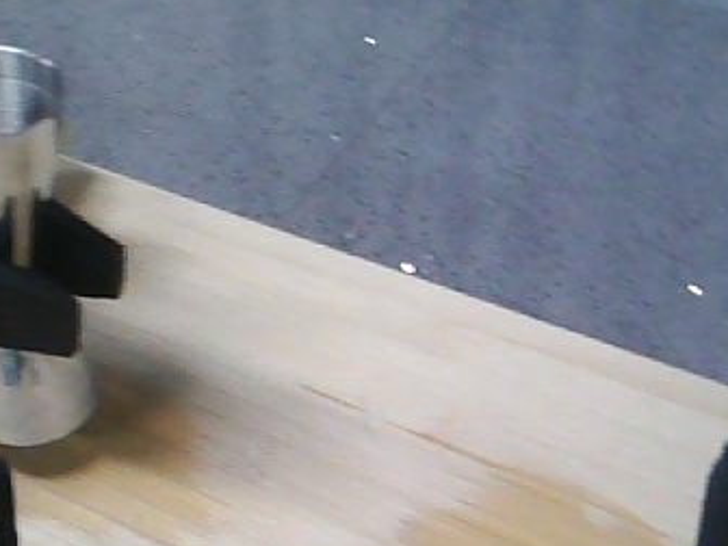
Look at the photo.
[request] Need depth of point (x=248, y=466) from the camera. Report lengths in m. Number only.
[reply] 0.349
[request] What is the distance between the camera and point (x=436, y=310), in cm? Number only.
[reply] 40.3
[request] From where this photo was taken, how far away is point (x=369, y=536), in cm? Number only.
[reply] 32.8
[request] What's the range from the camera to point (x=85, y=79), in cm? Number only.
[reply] 56.1
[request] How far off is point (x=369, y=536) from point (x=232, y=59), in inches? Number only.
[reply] 12.9
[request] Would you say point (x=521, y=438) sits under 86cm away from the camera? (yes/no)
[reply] Yes.
